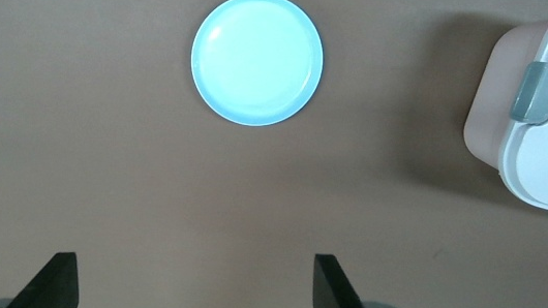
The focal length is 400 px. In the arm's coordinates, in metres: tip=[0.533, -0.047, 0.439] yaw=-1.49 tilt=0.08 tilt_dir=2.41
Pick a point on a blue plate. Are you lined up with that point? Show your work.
Blue plate: at (256, 51)
Going straight down, the gripper lands at: (231, 123)
Gap right in the image ~ 0.039 m
Gap up in the image ~ 0.106 m
Image right, in the arm's axes = (cos(yaw), sin(yaw)) = (cos(-1.49), sin(-1.49)) = (0.081, -0.997)
Image up, in the arm's axes = (-sin(yaw), cos(yaw)) = (0.997, 0.081)
Move = gap right * image right + gap up * image up = 0.039 * (0.081, -0.997) + 0.106 * (0.997, 0.081) = (0.109, -0.030) m
Goal = tip + move = (0.533, -0.047) + (0.109, -0.030) = (0.642, -0.077) m
Length of the move = sqrt(0.109**2 + (-0.030)**2) = 0.113 m
Lined up (within 0.02 m)? 0.113 >= 0.02, so no
